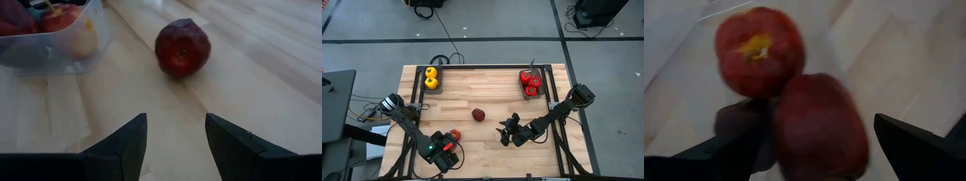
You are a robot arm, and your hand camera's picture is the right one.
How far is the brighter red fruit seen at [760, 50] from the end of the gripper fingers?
0.071 m
